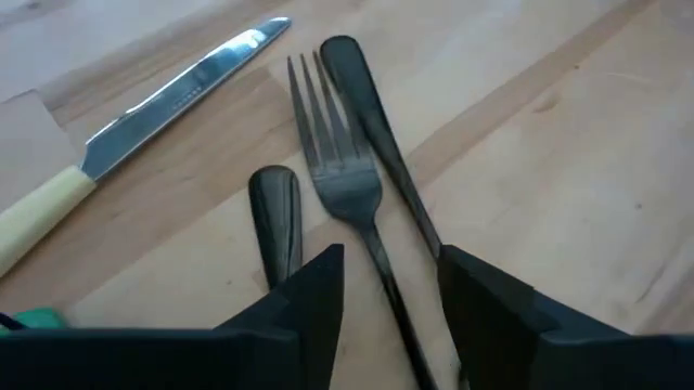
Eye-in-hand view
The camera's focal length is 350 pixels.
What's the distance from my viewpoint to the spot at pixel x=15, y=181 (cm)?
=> 13
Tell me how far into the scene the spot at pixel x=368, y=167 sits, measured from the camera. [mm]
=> 144
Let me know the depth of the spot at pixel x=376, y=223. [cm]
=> 14
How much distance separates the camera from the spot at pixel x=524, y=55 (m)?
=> 0.18
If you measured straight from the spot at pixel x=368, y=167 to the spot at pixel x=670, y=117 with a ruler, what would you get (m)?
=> 0.16
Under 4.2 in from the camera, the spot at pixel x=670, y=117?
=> No
